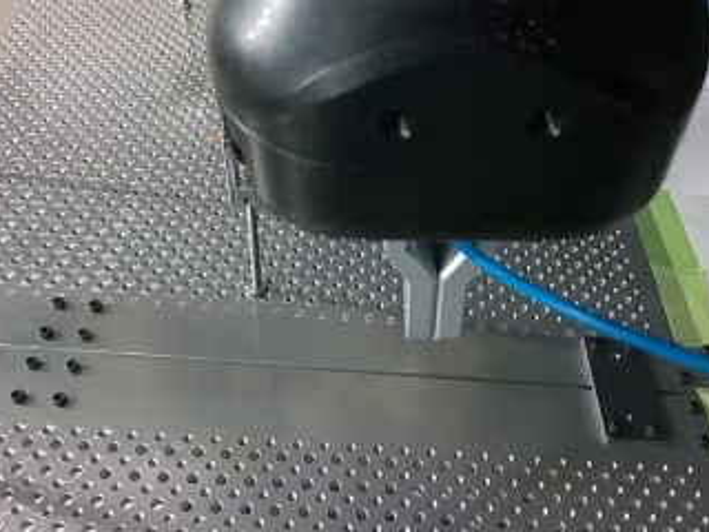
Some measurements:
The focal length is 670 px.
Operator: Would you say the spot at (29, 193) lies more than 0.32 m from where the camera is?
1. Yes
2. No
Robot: 1. Yes
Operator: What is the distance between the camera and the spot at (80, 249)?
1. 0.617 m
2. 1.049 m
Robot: 1. 0.617 m
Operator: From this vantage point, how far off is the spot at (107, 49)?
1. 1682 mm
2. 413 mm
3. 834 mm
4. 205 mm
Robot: 3. 834 mm
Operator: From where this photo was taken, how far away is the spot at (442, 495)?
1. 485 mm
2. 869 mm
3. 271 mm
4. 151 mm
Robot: 1. 485 mm
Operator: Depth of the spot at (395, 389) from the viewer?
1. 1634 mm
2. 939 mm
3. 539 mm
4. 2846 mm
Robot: 3. 539 mm
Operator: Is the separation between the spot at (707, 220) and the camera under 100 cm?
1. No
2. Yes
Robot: 2. Yes
